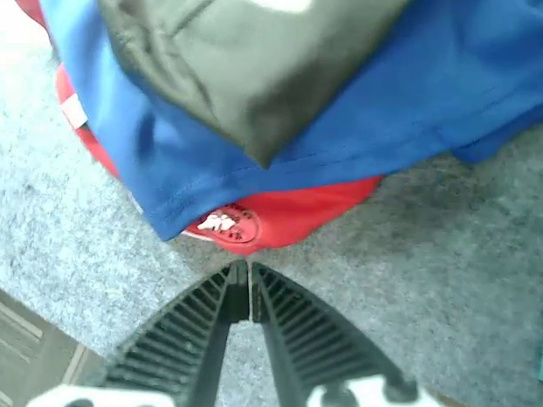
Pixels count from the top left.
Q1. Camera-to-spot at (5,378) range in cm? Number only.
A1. 120.9

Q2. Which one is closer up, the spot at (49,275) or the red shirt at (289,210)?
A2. red shirt at (289,210)

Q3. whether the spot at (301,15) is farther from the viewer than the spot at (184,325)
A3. Yes.

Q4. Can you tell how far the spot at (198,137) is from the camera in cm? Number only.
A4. 18.2

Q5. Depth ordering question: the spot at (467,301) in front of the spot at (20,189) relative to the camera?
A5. Yes.

